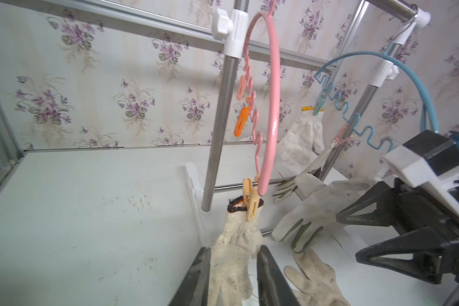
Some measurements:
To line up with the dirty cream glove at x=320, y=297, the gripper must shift right.
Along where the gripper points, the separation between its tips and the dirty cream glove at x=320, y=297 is 129 mm.
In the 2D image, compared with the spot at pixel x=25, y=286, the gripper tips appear higher.
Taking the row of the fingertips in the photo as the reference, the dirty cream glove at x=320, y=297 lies below it.
